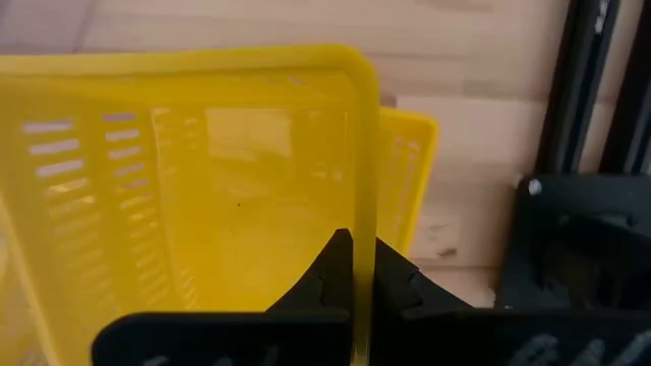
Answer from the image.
Operator: Give me the depth of pixel x=511, y=296. Tell me briefly.
Robot: Around 0.275 m.
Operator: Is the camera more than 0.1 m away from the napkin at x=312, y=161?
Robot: I don't see the napkin anywhere in the frame.
Operator: Judging from the image, how far is pixel x=390, y=89 from pixel x=126, y=283? Tell me briefly.
Robot: I get 0.204 m.
Operator: Find a yellow basket. Give the pixel, then the depth in meters.
Robot: x=193, y=174, 0.203 m
